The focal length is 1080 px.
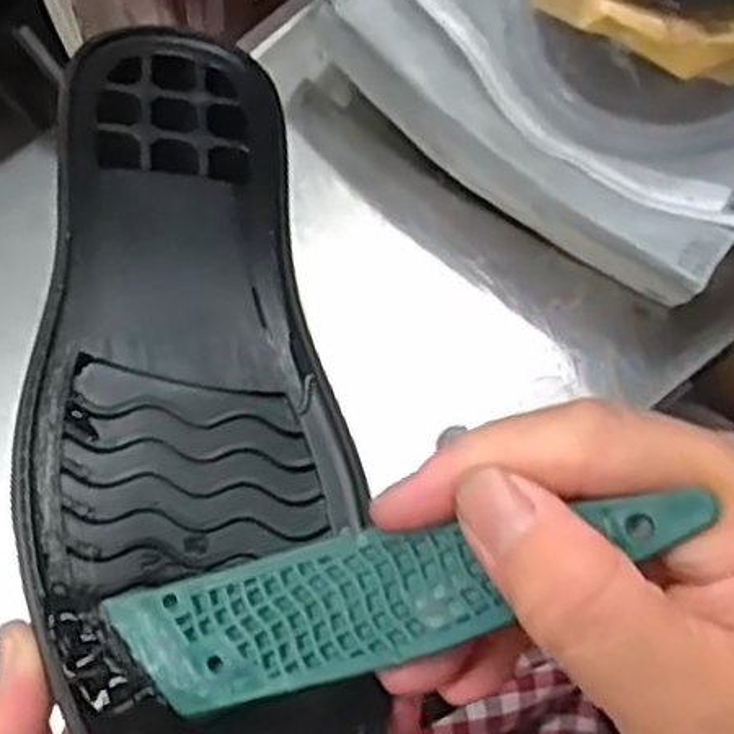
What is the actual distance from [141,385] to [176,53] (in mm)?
126

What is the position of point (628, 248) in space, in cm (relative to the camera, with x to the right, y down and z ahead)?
(9.0, -4.1, 39.0)

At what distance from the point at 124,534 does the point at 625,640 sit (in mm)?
124

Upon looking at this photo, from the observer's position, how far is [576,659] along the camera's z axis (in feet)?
0.62

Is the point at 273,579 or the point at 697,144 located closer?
the point at 273,579

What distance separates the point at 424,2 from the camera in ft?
1.32

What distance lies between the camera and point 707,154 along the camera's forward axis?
0.42 meters

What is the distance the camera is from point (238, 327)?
0.955 ft

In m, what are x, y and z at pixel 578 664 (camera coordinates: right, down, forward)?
(0.036, 0.052, 0.190)

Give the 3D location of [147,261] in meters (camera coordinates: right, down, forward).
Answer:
(-0.060, -0.029, 0.291)

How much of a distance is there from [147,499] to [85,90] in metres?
0.13

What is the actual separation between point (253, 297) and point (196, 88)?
0.08 metres

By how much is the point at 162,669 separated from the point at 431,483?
0.242 feet

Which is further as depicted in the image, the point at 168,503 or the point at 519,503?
the point at 168,503

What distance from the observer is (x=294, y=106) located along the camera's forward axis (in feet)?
1.56

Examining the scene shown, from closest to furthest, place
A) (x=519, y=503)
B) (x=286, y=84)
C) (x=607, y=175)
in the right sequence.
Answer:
(x=519, y=503), (x=607, y=175), (x=286, y=84)

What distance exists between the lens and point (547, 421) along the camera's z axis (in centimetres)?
20.5

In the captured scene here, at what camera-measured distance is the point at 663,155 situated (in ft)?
1.37

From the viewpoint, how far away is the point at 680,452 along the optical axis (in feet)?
0.65

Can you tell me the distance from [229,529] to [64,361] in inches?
2.37

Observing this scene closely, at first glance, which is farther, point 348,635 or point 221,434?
point 221,434

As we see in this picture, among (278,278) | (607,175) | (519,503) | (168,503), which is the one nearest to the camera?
(519,503)

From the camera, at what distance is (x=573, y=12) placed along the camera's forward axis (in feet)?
1.22
